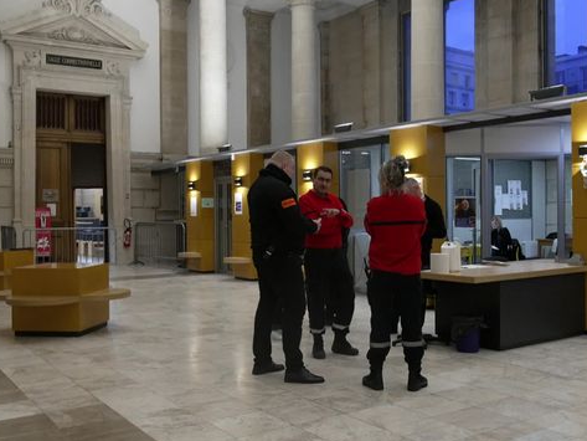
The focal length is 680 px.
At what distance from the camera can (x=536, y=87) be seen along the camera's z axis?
1546 cm

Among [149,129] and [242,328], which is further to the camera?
[149,129]

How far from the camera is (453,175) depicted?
38.5 ft

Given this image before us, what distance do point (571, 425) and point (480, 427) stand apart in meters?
0.60

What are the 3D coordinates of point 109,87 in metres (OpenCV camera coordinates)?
(-4.96, -3.59, 18.44)

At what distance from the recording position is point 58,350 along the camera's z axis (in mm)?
6885

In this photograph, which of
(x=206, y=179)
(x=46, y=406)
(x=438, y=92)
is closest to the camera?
(x=46, y=406)

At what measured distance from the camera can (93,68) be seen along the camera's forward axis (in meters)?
18.2

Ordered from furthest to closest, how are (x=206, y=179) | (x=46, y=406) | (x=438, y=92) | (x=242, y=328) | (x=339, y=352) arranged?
(x=206, y=179) > (x=438, y=92) > (x=242, y=328) > (x=339, y=352) > (x=46, y=406)

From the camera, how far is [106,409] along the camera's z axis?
482 centimetres

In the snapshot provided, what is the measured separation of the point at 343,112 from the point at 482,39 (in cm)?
564

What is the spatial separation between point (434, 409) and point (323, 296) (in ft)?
6.38

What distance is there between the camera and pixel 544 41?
15371 mm

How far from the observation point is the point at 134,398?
5114 millimetres

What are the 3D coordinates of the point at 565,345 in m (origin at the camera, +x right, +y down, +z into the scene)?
(2.84, 1.31, 6.97)

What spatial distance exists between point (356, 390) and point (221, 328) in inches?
126

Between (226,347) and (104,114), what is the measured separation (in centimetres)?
1330

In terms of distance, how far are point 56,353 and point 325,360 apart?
268 centimetres

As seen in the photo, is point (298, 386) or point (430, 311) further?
point (430, 311)

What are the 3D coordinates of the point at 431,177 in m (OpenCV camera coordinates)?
(2.10, -0.66, 10.24)

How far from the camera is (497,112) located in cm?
853

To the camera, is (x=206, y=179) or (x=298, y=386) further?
(x=206, y=179)

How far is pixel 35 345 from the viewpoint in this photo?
7138 millimetres
